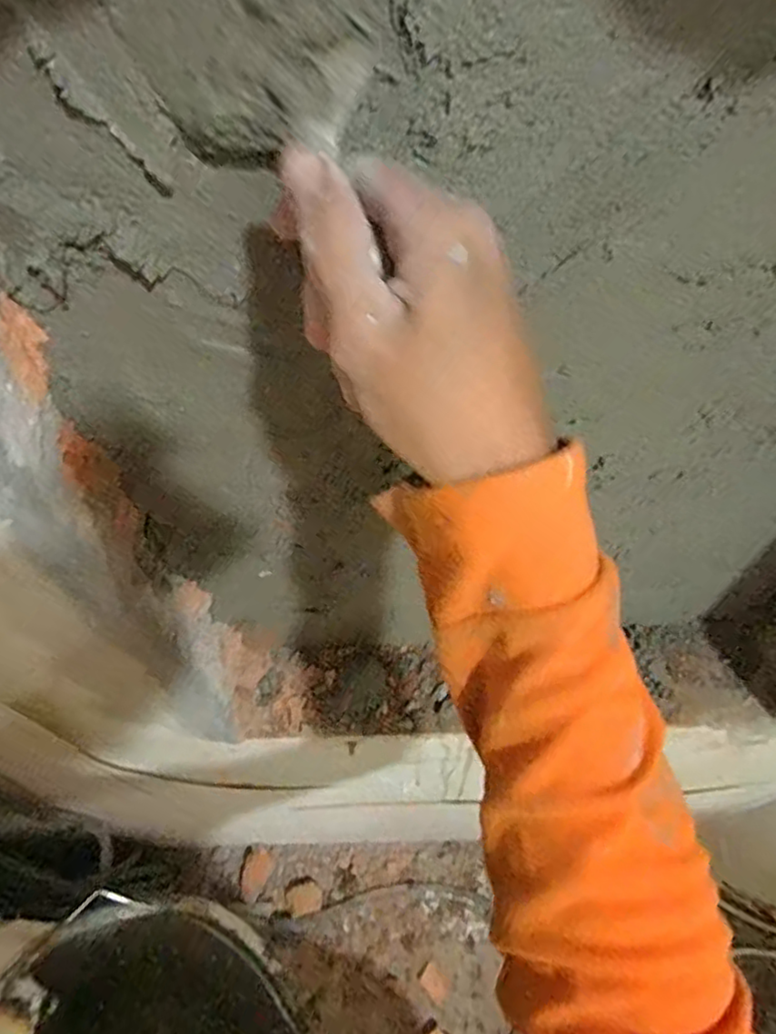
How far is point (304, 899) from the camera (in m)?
1.322
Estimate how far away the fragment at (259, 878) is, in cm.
132.9
